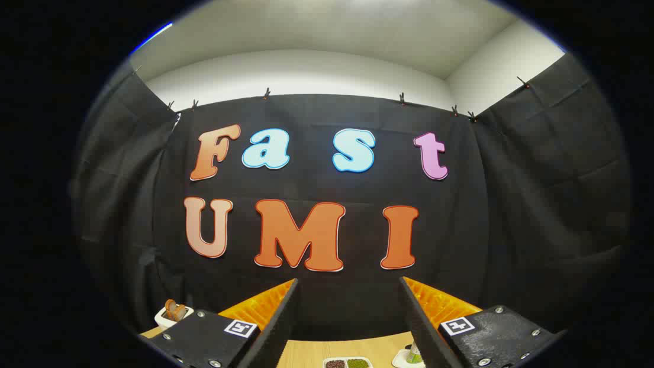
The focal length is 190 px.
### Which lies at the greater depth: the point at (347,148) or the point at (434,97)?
My answer is the point at (434,97).

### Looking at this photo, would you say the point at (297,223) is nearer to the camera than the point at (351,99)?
yes

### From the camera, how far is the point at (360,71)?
About 1387 mm.

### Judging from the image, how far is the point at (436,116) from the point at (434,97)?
About 829 mm.

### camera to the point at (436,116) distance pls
Its depth is about 838 mm.

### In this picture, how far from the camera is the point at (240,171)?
About 761 mm from the camera.

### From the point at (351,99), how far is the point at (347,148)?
It comes to 325 mm.

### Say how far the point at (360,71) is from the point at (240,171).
Looks like 1366 mm.

